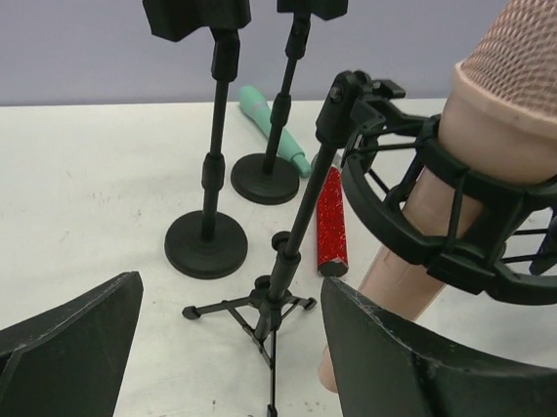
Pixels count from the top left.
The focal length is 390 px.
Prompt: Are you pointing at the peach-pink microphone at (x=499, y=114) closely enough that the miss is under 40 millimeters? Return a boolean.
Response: false

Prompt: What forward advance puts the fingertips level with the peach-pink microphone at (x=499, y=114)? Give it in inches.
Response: 0.7 inches

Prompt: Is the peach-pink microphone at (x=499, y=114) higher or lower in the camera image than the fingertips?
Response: higher

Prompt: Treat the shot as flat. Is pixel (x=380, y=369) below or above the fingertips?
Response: below

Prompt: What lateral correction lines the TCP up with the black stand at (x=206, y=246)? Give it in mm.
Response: left: 44 millimeters

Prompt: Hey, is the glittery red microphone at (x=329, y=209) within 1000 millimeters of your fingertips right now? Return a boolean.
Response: true

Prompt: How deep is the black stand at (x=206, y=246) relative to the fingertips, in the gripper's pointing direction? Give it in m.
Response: 0.223 meters

